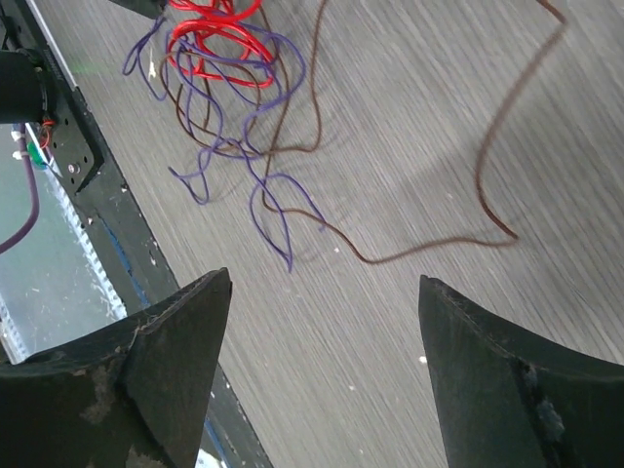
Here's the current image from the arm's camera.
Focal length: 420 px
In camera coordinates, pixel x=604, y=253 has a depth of 169 millimetres.
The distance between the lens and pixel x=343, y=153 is 235 millimetres.
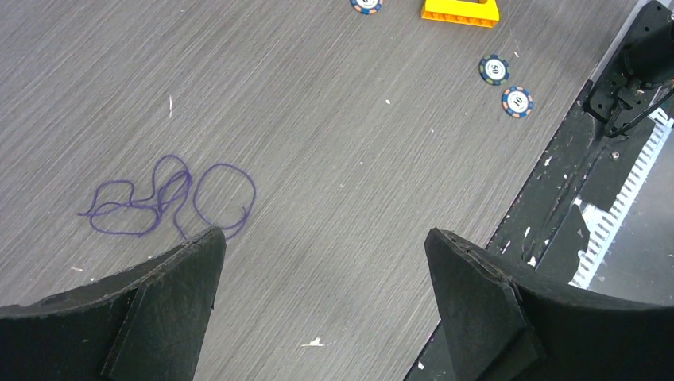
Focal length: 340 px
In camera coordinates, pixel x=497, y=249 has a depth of 395 millimetres.
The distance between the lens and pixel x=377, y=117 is 398 millimetres.
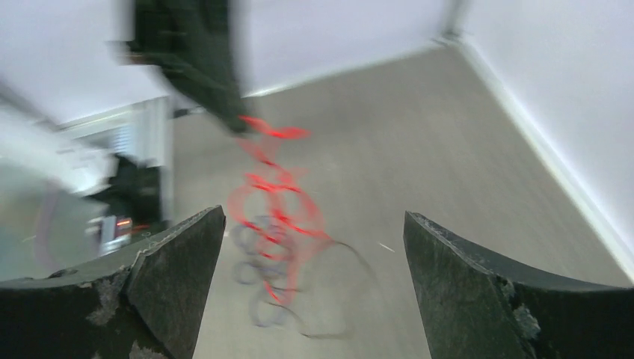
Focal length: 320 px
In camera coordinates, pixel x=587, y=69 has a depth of 485 millimetres.
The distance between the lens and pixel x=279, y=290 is 532 millimetres.
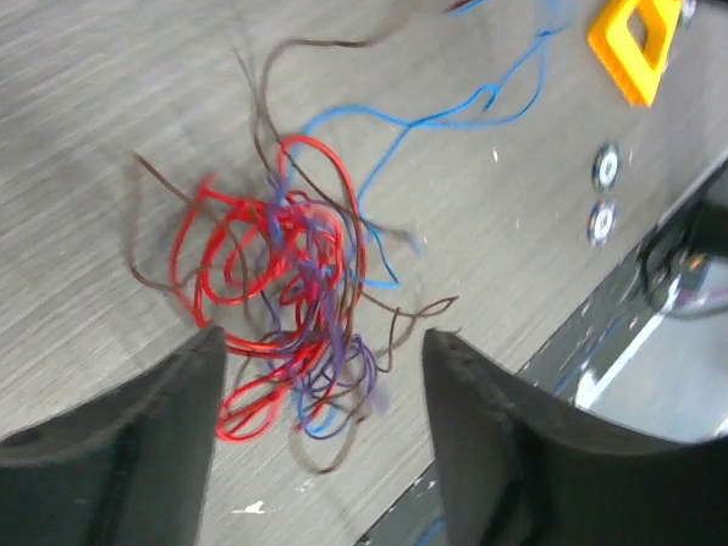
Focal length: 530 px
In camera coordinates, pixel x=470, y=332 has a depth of 403 millimetres.
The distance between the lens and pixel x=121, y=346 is 242 millimetres.
